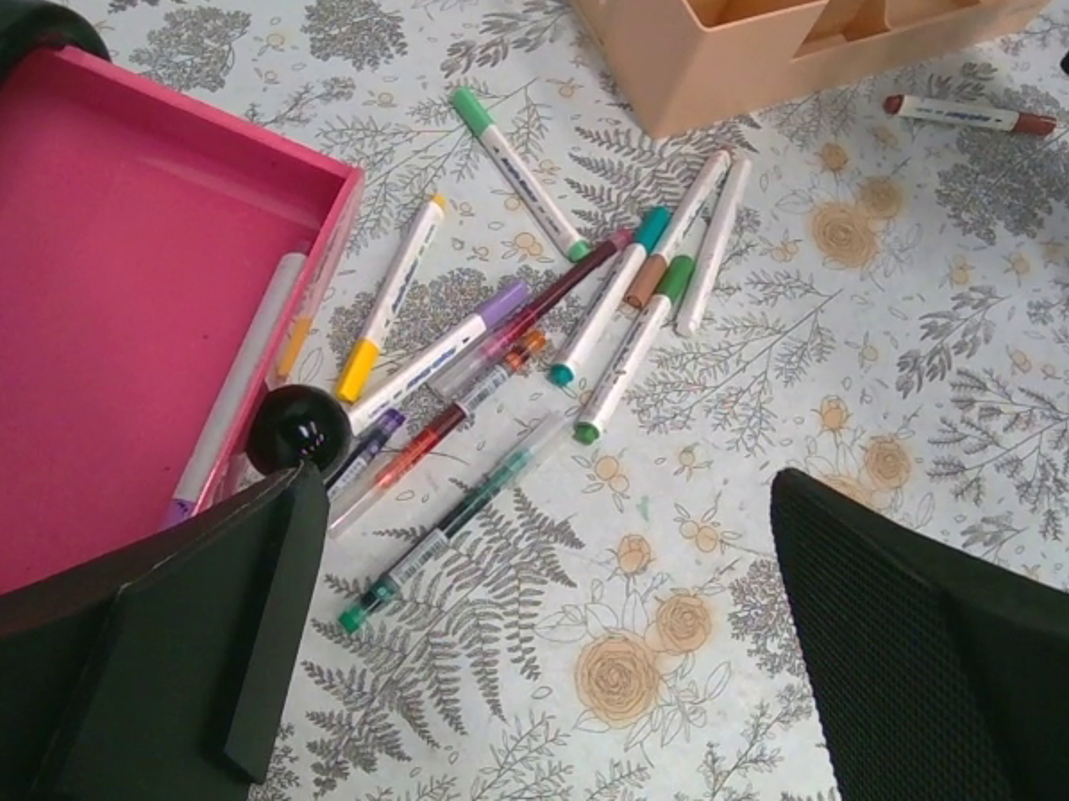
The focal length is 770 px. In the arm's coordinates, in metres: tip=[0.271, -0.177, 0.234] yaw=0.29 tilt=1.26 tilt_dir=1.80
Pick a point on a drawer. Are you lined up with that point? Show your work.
Drawer: pixel (25, 337)
Spot straight below the gripper: (460, 598)
Gap right in the image ~ -0.143 m
Gap up in the image ~ 0.059 m
Image right, in the arm's axes = (cos(yaw), sin(yaw)) = (cos(0.29), sin(0.29)) = (0.958, 0.286)
Image up, in the arm's axes = (-sin(yaw), cos(yaw)) = (-0.286, 0.958)
Move = gap right * image right + gap up * image up = -0.143 * (0.958, 0.286) + 0.059 * (-0.286, 0.958) = (-0.154, 0.016) m
Target = tip + move = (0.271, -0.177) + (-0.154, 0.016) = (0.117, -0.161) m
Distance to move = sqrt((-0.154)**2 + 0.016**2) = 0.155 m
Lined up (within 0.02 m)? 0.155 >= 0.02, so no
